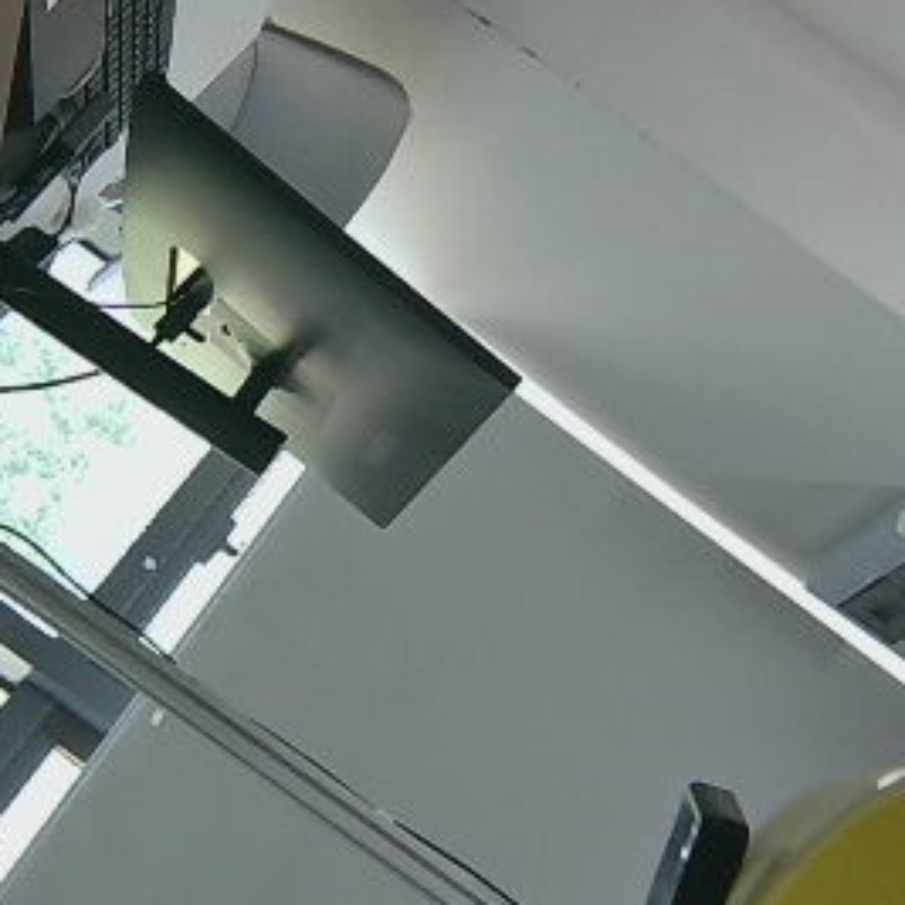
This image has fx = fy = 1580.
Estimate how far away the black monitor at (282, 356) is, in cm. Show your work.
Actual size ≈ 31.0 cm
Edge pixels: (123, 224), (429, 477)
Size in pixels = sqrt((429 - 123)^2 + (477 - 224)^2) = 397 px
Distance from the camera = focal length * actual size / size in pixels = 1580 * 31.0 / 397 = 123.4 cm
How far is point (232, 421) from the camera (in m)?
1.233
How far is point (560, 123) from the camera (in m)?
2.443
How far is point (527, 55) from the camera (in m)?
2.382
